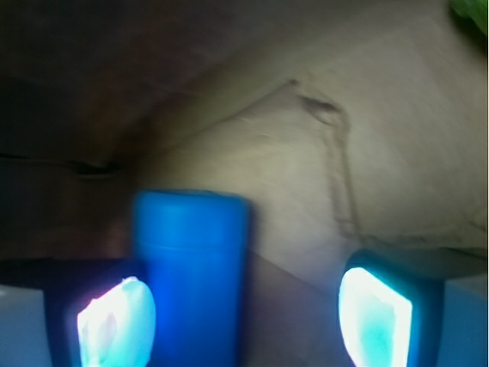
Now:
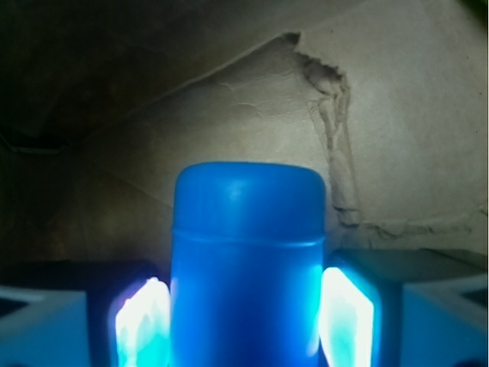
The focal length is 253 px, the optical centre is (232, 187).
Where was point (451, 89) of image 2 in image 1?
[439, 115]
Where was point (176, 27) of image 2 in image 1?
[205, 74]
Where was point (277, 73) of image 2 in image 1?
[288, 108]
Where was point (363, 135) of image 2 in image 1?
[360, 159]
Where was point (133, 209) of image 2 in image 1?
hidden
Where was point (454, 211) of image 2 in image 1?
[443, 223]
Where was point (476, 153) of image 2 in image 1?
[463, 171]
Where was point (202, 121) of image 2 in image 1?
[227, 149]
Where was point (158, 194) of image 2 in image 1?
hidden
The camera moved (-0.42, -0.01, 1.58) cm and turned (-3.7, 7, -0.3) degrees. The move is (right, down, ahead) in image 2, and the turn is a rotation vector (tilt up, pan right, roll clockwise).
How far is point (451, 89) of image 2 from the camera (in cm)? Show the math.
Same point in image 1: (439, 115)
Lens distortion: too large to triangulate
Depth ≈ 6.0 cm
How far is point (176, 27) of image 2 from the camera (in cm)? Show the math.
Same point in image 1: (205, 74)
Lens distortion: too large to triangulate
Depth ≈ 7.5 cm
